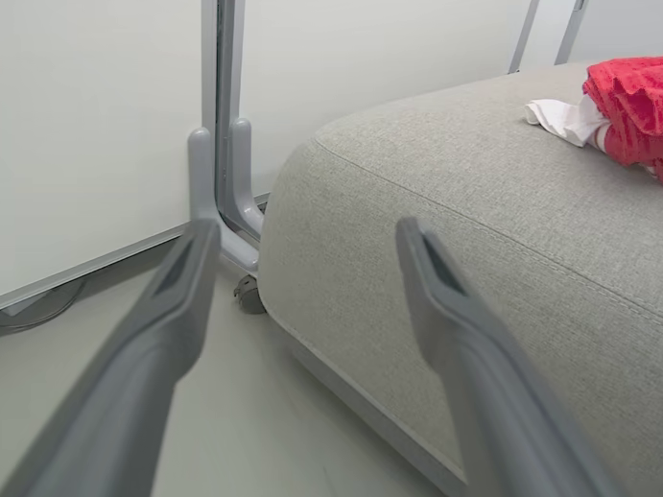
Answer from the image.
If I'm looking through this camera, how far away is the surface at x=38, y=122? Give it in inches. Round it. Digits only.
21
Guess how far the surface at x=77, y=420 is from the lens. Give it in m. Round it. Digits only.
0.06
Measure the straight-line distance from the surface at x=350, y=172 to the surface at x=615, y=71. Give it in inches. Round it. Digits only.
10
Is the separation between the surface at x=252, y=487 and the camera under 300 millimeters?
no
